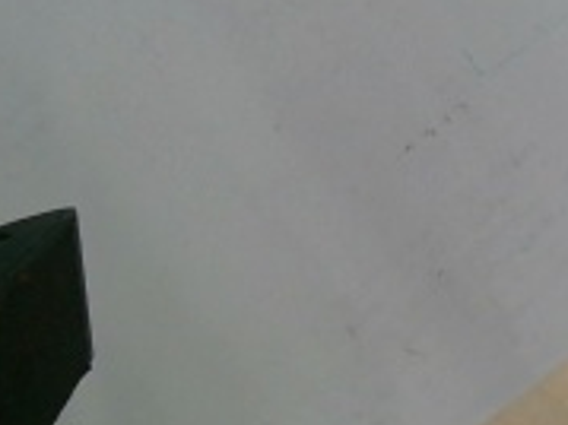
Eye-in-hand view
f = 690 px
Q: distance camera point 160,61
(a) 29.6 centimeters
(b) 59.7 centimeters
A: a
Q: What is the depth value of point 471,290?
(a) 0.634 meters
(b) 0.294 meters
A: b
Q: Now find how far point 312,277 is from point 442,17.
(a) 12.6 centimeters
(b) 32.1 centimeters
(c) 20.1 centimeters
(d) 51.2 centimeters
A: a
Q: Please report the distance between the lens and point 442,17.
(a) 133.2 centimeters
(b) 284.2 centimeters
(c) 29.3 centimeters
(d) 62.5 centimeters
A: c
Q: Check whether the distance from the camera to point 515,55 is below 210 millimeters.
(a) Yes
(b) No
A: b
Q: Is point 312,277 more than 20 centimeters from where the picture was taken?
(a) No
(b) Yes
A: b
